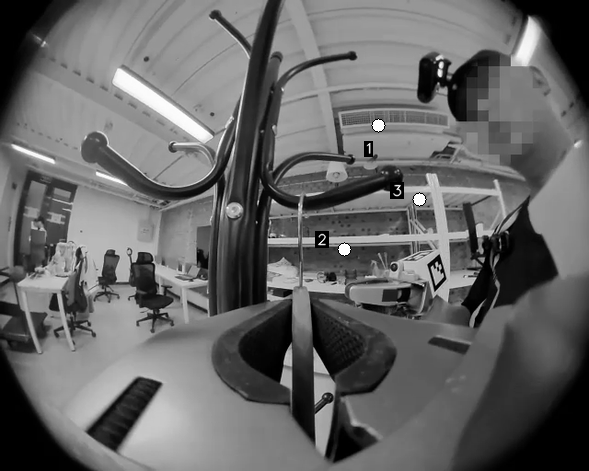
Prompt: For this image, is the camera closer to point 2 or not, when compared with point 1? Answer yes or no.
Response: no

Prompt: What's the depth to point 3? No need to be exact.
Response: Roughly 1.2 metres from the viewpoint.

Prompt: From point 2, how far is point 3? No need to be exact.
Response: Around 1.1 metres, point to point.

